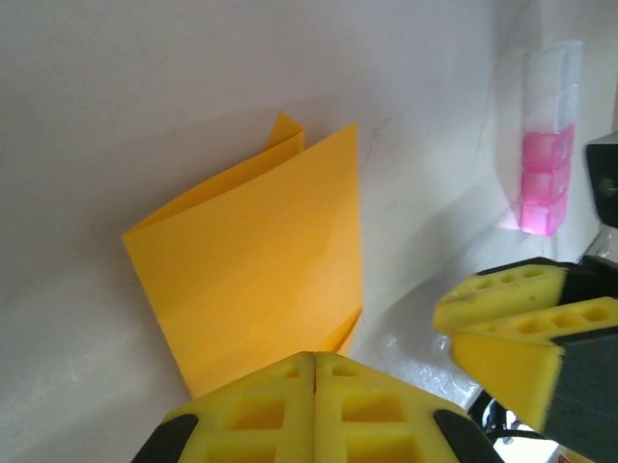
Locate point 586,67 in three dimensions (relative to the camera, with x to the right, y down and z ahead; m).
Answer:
(0.256, -0.151, 0.347)

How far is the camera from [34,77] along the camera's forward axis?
0.307ft

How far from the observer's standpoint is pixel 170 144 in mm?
119

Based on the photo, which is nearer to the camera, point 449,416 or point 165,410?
point 449,416

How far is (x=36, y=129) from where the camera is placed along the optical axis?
0.315ft

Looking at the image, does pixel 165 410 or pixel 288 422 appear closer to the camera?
pixel 288 422

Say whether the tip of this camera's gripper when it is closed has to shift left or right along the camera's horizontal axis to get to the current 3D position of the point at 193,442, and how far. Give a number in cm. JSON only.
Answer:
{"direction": "left", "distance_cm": 1.9}

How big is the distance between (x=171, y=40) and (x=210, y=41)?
0.013 meters

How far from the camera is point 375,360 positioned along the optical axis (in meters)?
0.219

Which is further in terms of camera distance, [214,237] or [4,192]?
[214,237]

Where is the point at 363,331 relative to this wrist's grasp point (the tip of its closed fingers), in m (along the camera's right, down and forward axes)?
(0.028, 0.020, 0.113)

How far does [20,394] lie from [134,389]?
32mm

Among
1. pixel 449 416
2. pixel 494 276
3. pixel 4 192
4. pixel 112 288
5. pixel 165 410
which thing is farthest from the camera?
pixel 494 276

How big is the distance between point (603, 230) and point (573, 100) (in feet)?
1.131

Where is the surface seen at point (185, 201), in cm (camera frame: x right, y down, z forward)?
(-4.0, -1.0, 12.4)

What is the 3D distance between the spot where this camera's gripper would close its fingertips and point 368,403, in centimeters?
2.4

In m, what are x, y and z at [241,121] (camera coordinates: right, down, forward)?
(-0.024, -0.039, 0.133)

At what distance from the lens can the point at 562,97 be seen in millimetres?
265

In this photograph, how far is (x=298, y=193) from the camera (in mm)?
154

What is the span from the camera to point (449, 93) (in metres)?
0.213

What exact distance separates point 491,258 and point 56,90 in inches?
11.66

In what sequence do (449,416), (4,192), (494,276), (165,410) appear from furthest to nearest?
(494,276)
(165,410)
(4,192)
(449,416)

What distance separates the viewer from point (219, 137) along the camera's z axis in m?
0.129

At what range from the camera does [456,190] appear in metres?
0.239

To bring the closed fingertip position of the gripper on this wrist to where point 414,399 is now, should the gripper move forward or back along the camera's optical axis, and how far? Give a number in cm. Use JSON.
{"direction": "back", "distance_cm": 2.6}

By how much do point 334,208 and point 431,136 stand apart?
81 mm

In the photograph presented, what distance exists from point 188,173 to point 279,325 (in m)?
0.075
